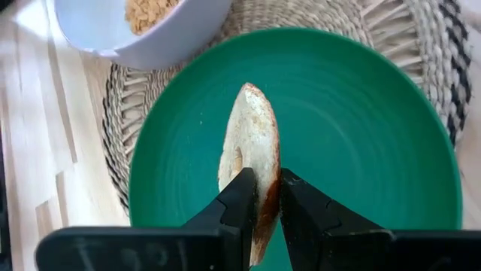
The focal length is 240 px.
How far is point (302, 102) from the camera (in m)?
0.218
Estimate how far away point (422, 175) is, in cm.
15.9
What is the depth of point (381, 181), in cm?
17.9
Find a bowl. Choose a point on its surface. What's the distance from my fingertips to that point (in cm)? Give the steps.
Where the fingertips would meet: at (267, 178), depth ≈ 10.9 cm
Bowl: at (92, 22), depth ≈ 25.8 cm
Forward = object depth - fingertip depth = 25.8 - 10.9 = 14.9 cm
Right of the fingertips ≈ -17.2 cm
Down from the fingertips ≈ -14.0 cm
Straight-line distance = √(forward² + right² + down²) = √(14.9² + (-17.2)² + (-14.0)²) = 26.7 cm
